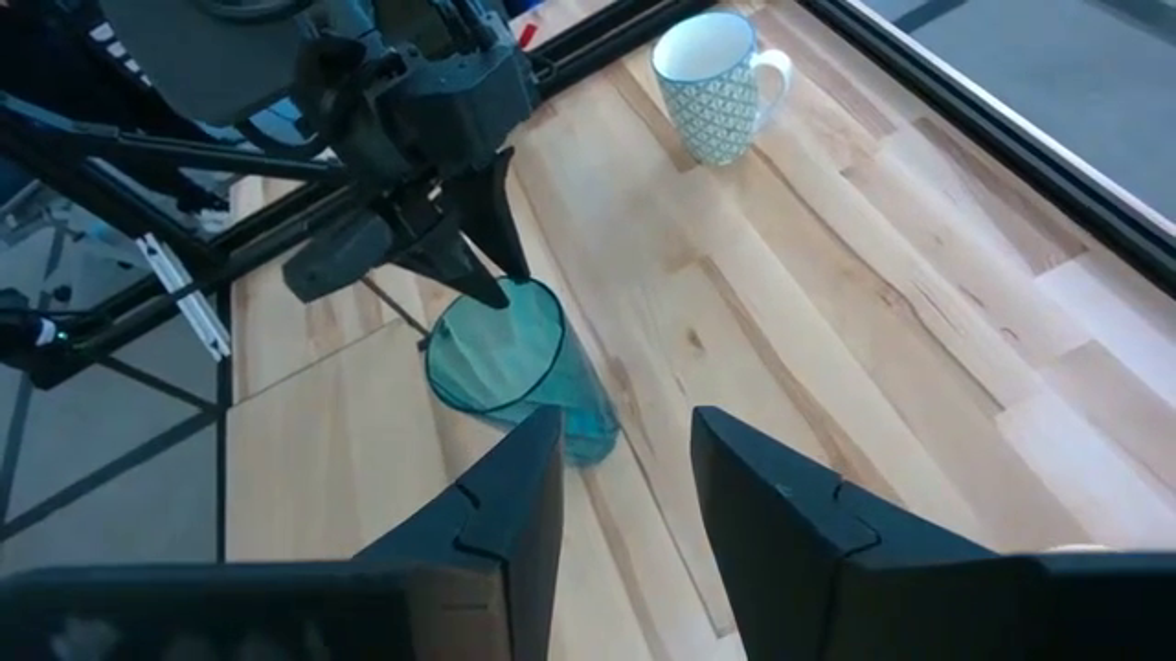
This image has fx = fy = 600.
Set the gripper width for the mug: how wide is it? Tell me briefly.
Answer: Maybe 11.6 cm.
Please report the distance between the lens and the mug. Answer in a sentence.
Answer: I'd say 50.2 cm.
